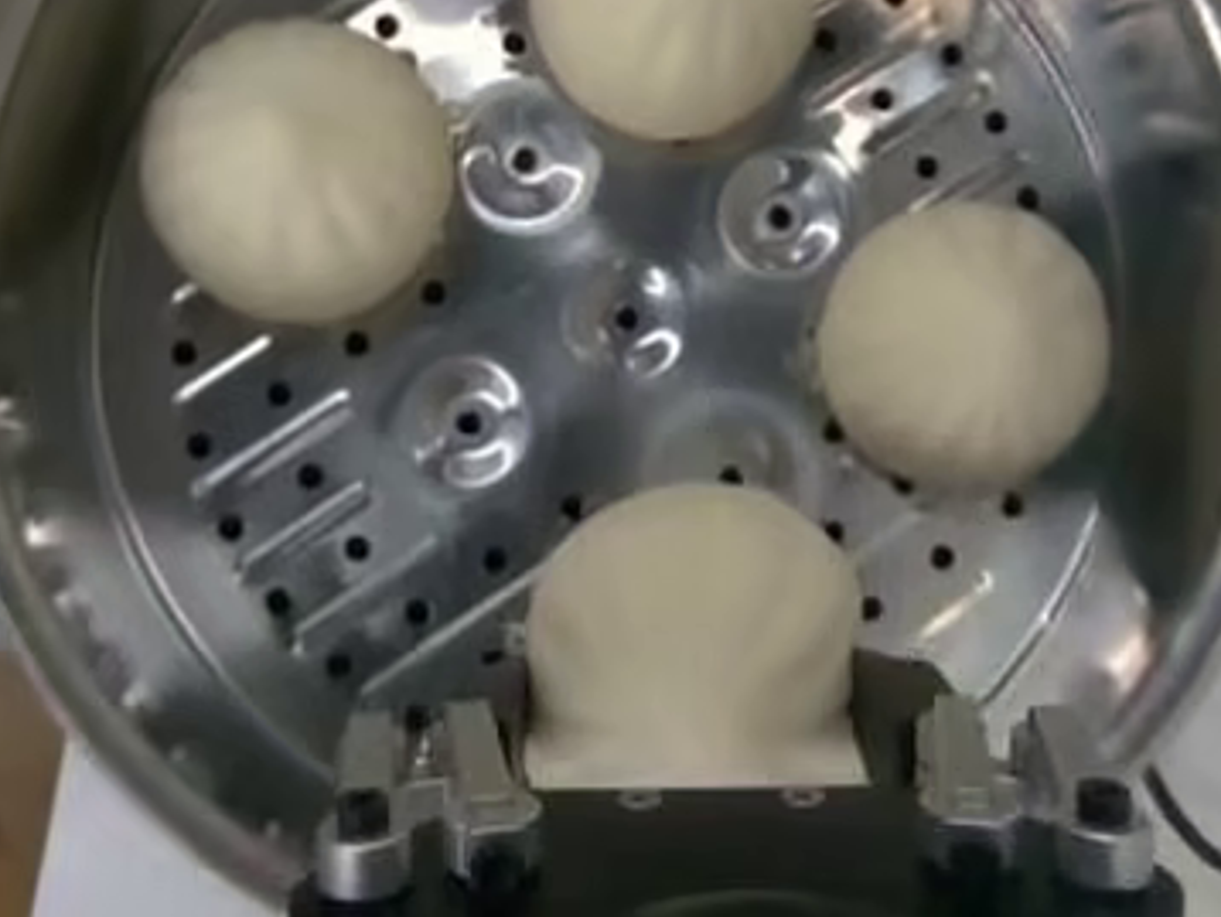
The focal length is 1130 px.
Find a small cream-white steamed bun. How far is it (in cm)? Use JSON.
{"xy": [298, 138], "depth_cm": 26.5}
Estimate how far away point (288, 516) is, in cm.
29.3
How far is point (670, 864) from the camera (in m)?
0.149
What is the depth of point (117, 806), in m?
0.430
